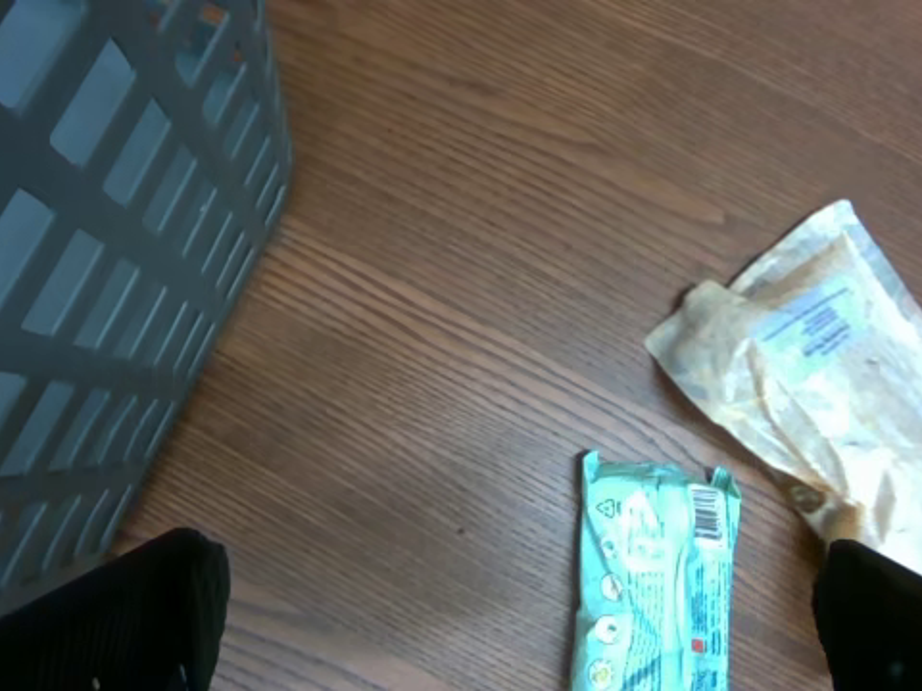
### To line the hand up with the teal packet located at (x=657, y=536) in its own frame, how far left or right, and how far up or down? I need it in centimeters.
6.9 cm right, 13.7 cm down.

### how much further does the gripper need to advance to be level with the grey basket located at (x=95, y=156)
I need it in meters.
0.076 m.

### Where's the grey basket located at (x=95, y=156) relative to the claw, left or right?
Left.

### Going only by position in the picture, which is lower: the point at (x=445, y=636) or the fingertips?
The point at (x=445, y=636).

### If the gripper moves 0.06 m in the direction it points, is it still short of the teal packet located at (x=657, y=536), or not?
Yes.

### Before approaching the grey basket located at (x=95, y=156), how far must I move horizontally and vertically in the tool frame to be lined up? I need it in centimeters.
9.5 cm left, 4.9 cm up.

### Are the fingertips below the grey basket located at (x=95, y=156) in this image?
Yes.

